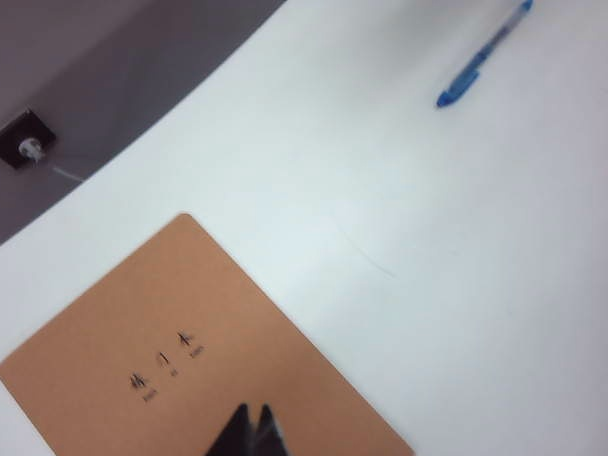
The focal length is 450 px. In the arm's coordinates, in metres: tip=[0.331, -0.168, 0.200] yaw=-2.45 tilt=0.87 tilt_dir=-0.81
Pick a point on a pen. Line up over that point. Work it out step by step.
Pen: pixel (469, 74)
Going straight down, the gripper lands at: (307, 418)
Offset right in the picture ≈ 0.140 m
Offset up in the picture ≈ 0.291 m
Picture right, in the arm's axes = (cos(yaw), sin(yaw)) = (cos(-2.45), sin(-2.45)) = (-0.770, -0.638)
Picture up, in the arm's axes = (-sin(yaw), cos(yaw)) = (0.638, -0.770)
Move = offset right × picture right + offset up × picture up = 0.140 × (-0.770, -0.638) + 0.291 × (0.638, -0.770) = (0.078, -0.313) m
Target = tip + move = (0.331, -0.168) + (0.078, -0.313) = (0.409, -0.481) m
Length of the move = √(0.078² + (-0.313)²) = 0.323 m
Already lined up (within 0.02 m)? 0.323 ≥ 0.02, so no
